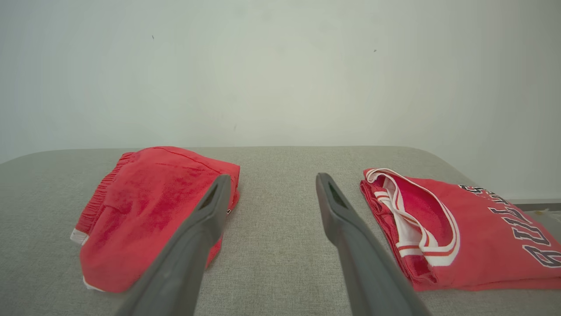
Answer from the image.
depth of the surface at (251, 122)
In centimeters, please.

approx. 62.4 centimeters

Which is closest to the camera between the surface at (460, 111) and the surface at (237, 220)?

the surface at (237, 220)

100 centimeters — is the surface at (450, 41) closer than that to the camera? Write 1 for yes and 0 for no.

1

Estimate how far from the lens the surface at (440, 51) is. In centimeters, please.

approx. 52.7 centimeters

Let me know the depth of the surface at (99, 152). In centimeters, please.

approx. 47.1 centimeters

